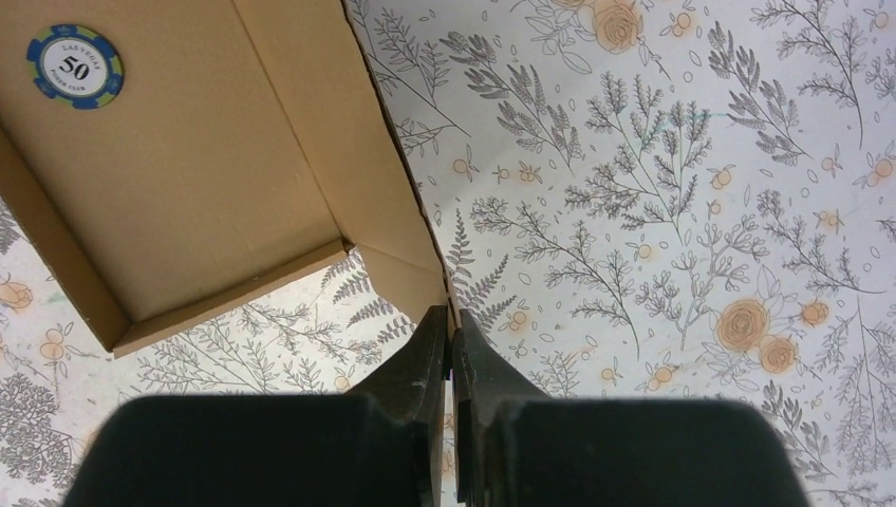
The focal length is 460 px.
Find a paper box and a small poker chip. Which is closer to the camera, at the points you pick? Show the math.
Paper box: at (191, 192), depth ≈ 25.9 cm
Small poker chip: at (73, 58), depth ≈ 23.4 cm
Compare the depths: 23.4 < 25.9
Closer to the camera: small poker chip
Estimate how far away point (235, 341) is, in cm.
28.9
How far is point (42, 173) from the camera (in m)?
0.243
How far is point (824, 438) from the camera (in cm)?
35.4
